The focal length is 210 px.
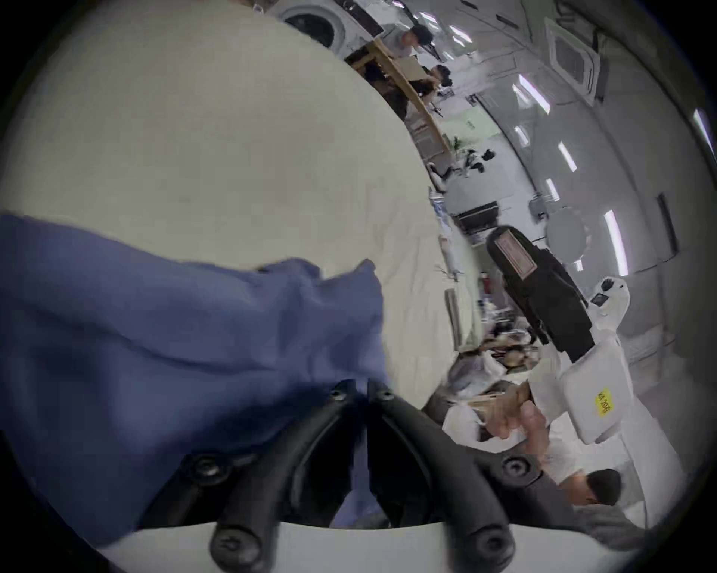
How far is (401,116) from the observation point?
1.836 meters

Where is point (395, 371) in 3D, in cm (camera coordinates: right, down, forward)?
(4.3, 9.9, 23.5)

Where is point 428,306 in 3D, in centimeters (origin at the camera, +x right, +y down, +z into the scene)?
(12.6, 3.5, 37.3)

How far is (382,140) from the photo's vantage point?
1.484 feet

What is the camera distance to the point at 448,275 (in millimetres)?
571

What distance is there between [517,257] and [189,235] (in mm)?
235

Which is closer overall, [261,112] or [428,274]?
[261,112]

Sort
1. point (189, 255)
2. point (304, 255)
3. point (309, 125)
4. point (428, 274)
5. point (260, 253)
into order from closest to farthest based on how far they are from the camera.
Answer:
1. point (189, 255)
2. point (260, 253)
3. point (304, 255)
4. point (309, 125)
5. point (428, 274)

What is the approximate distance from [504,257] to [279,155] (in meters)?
0.222

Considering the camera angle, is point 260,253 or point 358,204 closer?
point 260,253

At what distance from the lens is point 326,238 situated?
0.632 feet

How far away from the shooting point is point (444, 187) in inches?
144.05

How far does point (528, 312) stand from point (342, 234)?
0.189 metres

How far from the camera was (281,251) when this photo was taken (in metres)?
0.149

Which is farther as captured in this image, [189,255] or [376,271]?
[376,271]

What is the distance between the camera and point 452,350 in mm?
455

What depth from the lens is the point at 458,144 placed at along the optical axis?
10.045 ft

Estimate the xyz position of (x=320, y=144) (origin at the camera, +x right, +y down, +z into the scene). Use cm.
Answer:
(-4.8, -17.8, 22.4)

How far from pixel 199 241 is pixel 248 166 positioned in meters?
0.078

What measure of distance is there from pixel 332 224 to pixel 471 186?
5.264m

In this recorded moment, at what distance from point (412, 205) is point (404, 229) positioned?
0.132m

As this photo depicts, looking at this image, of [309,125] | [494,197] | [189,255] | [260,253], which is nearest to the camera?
[189,255]

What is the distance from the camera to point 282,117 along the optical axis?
0.179 metres
